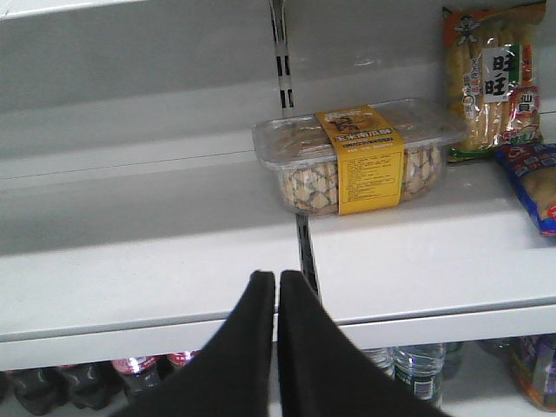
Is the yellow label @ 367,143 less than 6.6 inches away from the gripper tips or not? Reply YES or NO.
NO

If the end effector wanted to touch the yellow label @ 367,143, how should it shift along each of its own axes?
4.2 inches right / 2.2 inches down / 15.4 inches forward

